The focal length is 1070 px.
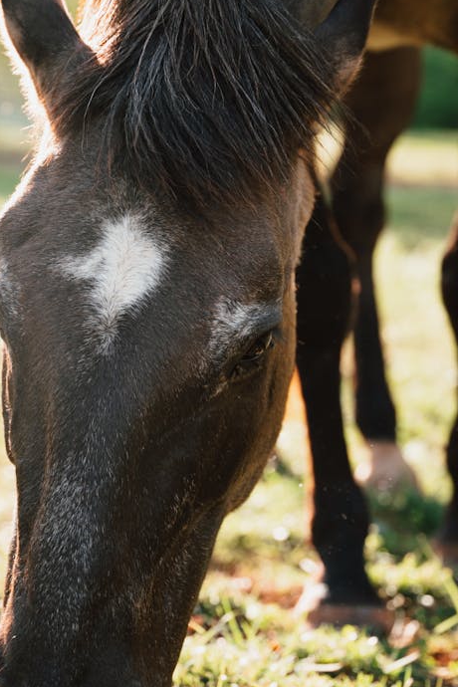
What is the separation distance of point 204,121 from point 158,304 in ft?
1.50

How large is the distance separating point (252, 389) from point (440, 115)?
3129 cm

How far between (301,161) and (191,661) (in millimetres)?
1467

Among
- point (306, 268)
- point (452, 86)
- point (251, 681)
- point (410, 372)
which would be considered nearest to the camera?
point (251, 681)

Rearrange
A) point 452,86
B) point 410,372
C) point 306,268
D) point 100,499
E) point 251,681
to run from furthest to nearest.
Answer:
1. point 452,86
2. point 410,372
3. point 306,268
4. point 251,681
5. point 100,499

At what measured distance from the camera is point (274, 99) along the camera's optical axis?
2.55 metres

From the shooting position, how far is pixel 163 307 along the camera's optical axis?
87.8 inches

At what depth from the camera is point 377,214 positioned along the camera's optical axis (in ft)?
19.5

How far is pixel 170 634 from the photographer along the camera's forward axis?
7.57 feet

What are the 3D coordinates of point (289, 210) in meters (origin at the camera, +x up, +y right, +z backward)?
(0.33, 0.15, -2.71)

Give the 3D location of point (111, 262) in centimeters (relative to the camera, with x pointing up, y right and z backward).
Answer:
(17, -25, -224)

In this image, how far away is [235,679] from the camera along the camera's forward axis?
3.07 meters

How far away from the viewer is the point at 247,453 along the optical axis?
257 cm

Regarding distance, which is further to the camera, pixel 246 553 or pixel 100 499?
pixel 246 553

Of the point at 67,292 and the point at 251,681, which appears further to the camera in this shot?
the point at 251,681

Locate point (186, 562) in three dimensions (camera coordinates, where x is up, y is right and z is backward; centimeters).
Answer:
(-49, -10, -238)

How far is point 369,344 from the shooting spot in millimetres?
5772

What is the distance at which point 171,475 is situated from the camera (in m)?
2.25

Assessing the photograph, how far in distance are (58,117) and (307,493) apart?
2086 mm

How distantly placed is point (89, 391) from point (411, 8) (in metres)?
2.55

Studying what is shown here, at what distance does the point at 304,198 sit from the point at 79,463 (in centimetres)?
117

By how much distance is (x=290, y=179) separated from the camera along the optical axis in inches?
105

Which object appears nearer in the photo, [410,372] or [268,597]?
[268,597]
